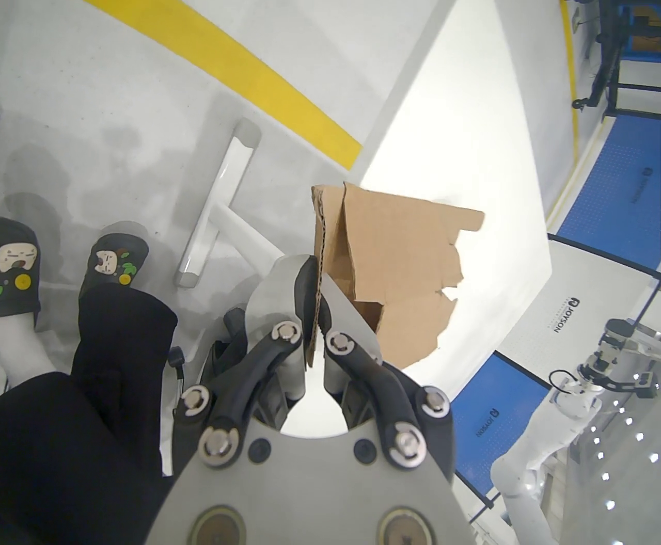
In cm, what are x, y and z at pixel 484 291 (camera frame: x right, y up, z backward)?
(30.8, -2.7, -44.2)

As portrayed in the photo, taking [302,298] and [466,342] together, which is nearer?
[302,298]

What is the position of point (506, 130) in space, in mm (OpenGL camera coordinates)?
(184, 142, -226)

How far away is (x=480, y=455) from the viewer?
8.936ft

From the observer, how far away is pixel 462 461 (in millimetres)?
2846

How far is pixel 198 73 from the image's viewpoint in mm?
546

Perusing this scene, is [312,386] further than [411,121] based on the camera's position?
Yes

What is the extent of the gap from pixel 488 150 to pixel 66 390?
1.986 ft

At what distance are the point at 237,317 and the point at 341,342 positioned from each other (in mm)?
811

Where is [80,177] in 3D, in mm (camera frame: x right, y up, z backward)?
(-520, 221, -512)

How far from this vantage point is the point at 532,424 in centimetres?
67.7

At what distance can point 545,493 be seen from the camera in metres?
4.13

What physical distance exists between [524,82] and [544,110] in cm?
47.8

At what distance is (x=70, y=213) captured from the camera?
1.734 ft

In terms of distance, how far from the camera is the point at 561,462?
423.5 centimetres

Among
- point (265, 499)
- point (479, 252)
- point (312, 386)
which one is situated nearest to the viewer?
point (265, 499)

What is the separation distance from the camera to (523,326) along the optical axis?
8.971ft

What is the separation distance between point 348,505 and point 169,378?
0.96 m

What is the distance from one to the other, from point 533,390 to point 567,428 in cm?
269.4

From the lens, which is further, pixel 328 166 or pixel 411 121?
pixel 328 166

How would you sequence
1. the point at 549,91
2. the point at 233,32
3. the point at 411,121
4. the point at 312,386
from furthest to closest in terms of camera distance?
the point at 549,91, the point at 233,32, the point at 312,386, the point at 411,121

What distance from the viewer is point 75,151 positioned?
48.9 cm

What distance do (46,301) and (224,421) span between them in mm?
818
